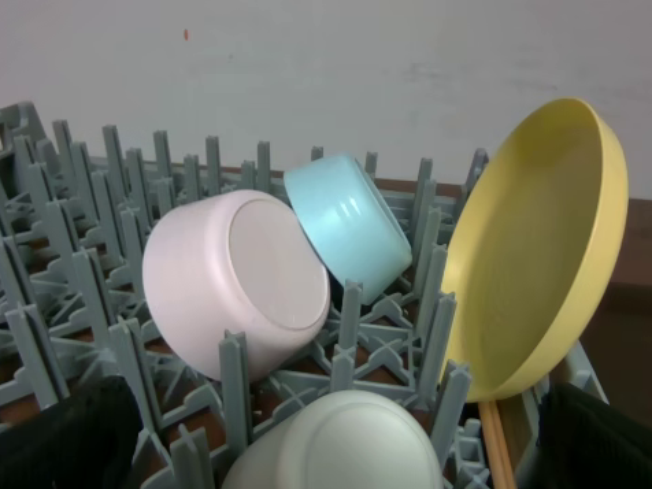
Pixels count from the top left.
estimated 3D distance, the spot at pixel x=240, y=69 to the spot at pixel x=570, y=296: 48.9 centimeters
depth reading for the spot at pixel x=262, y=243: 25.2 centimeters
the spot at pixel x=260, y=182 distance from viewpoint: 45.2 centimeters
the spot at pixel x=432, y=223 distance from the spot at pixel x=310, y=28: 32.2 centimeters
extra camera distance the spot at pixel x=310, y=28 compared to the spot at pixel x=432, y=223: 19.1 centimeters
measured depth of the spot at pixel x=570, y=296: 17.8 centimeters
